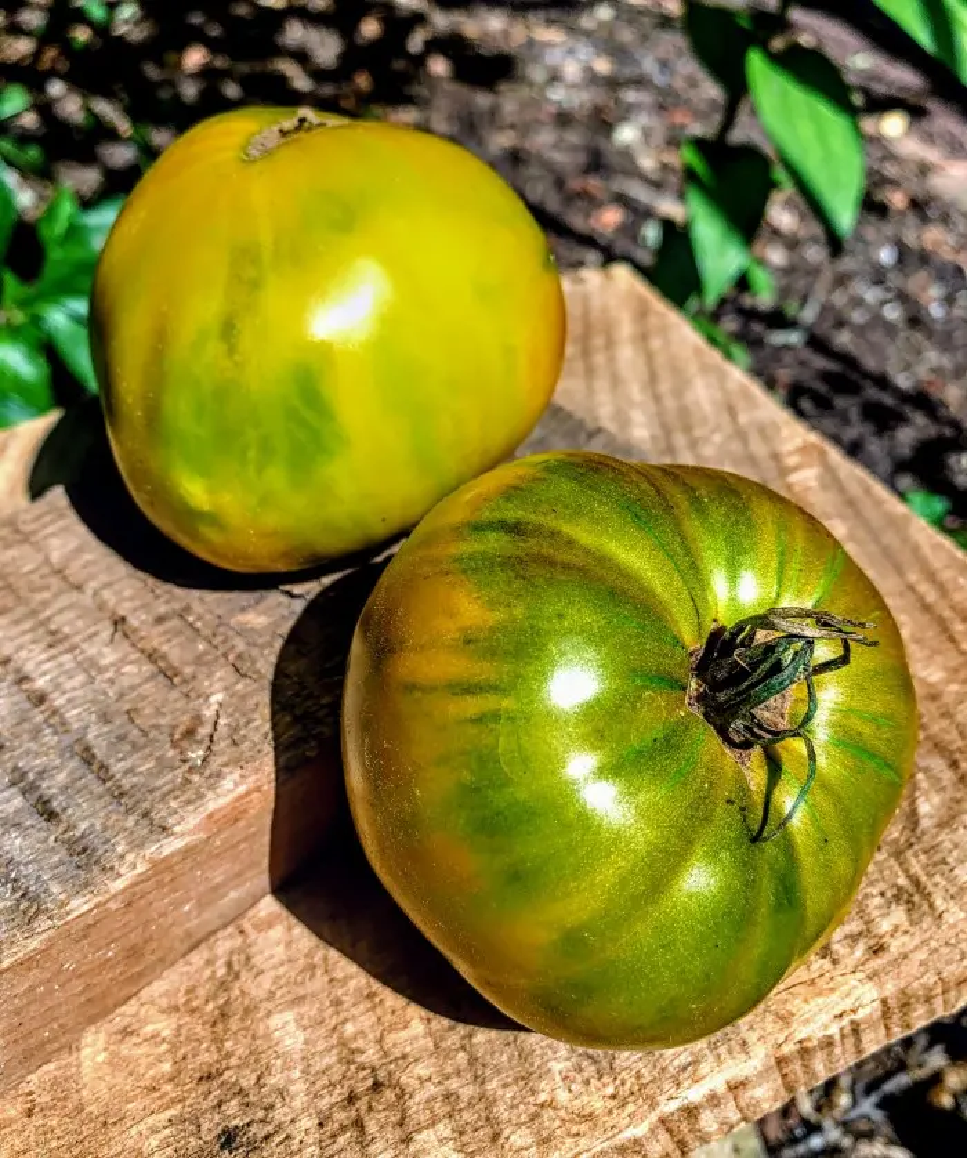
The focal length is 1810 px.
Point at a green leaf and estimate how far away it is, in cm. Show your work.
Position in the image: (812, 130)
Edge pixels: (779, 54), (853, 228)
Apparent size = √((853 − 779)² + (228 − 54)²) = 189 px
Actual size ≈ 4.3 cm
Distance from the camera = focal length × actual size / apparent size = 1810 × 4.3 / 189 = 41.2 cm
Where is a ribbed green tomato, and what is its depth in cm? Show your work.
Position in the image: (620, 746)
Edge pixels: (575, 452), (670, 1045)
Apparent size = √((670 − 575)² + (1045 − 452)²) = 601 px
Actual size ≈ 9.7 cm
Distance from the camera = focal length × actual size / apparent size = 1810 × 9.7 / 601 = 29.2 cm
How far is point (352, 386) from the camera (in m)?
0.318
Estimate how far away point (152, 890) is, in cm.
32.6
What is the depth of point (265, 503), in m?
0.325
